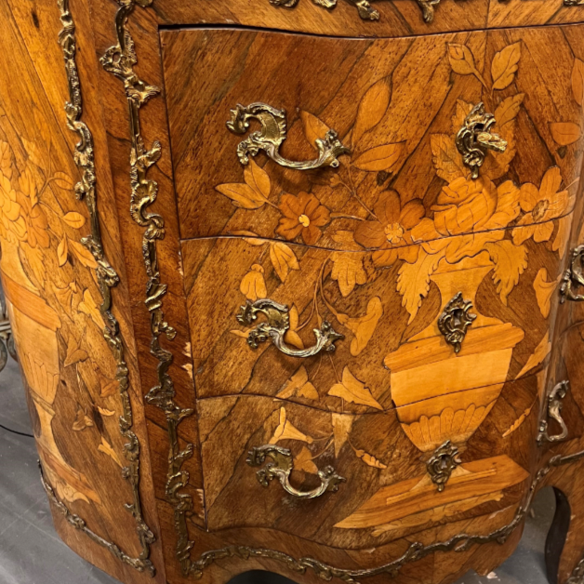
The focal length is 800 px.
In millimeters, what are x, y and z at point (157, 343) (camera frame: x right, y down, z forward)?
(-185, 71, 1113)

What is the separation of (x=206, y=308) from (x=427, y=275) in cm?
30

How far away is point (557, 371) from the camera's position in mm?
1403

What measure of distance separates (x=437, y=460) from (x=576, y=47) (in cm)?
63

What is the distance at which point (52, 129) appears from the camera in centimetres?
103

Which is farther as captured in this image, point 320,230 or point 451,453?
point 451,453

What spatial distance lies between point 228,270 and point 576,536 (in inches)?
40.9

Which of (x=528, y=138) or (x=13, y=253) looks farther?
(x=13, y=253)

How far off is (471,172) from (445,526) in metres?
0.61

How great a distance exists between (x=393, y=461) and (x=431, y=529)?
18 cm

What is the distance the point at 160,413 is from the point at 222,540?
0.28 m

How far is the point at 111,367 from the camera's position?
118 cm

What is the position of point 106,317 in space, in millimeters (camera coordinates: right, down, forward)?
(-258, 36, 1126)

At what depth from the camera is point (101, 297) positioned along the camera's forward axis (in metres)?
1.12

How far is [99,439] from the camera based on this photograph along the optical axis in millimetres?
1285

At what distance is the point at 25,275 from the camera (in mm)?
1234

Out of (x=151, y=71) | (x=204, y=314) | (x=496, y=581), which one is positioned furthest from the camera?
(x=496, y=581)

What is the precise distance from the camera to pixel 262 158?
98cm

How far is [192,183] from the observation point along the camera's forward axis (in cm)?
100

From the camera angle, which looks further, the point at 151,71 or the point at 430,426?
the point at 430,426

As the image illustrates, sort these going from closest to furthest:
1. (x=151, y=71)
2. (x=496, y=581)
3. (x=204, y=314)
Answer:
(x=151, y=71) < (x=204, y=314) < (x=496, y=581)

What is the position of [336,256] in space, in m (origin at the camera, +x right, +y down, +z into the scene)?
(0.06, -0.05, 1.03)

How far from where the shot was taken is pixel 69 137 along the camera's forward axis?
101 cm
